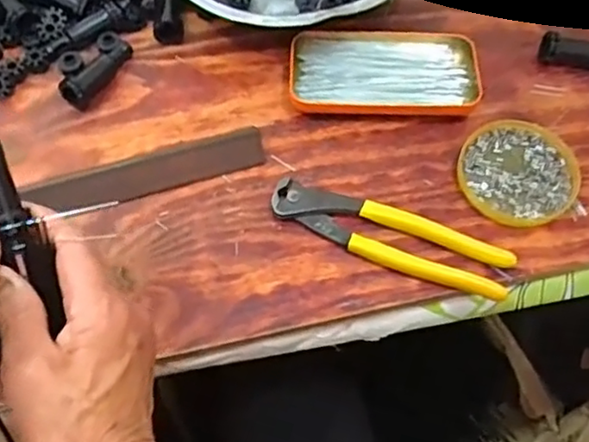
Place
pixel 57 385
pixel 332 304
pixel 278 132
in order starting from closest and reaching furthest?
1. pixel 57 385
2. pixel 332 304
3. pixel 278 132

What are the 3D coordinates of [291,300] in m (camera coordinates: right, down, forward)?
(-0.002, 0.052, 0.421)

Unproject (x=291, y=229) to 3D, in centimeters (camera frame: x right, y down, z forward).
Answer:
(-0.2, 0.6, 44.6)

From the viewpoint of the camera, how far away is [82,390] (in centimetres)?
28.8

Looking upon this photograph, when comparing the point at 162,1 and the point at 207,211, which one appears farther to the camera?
the point at 162,1

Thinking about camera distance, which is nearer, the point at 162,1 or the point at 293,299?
the point at 293,299

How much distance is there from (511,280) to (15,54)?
1.378 ft

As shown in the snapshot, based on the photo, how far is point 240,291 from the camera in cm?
42.3

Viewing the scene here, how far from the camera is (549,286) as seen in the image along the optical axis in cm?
45.9

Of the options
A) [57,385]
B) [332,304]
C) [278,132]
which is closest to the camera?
[57,385]

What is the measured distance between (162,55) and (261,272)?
21.2 cm

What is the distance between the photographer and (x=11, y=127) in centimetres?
48.7

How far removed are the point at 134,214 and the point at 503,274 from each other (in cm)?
25.6

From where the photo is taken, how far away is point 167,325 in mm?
412

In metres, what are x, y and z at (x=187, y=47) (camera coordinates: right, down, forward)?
(-0.089, -0.144, 0.534)

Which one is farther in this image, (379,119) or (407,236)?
(379,119)

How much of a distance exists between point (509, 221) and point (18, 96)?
0.38m

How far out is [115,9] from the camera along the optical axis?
0.52 meters

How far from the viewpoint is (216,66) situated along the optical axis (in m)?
0.52

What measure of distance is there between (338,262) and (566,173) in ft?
0.60

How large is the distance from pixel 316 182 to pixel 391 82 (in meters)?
0.11

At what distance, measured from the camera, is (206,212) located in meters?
0.45

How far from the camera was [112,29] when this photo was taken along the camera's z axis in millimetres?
525
